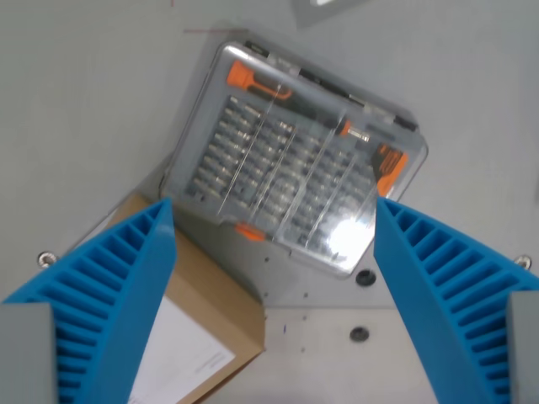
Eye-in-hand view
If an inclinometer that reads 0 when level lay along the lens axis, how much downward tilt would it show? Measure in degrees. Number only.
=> 67
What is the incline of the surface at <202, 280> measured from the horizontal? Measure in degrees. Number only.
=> 89
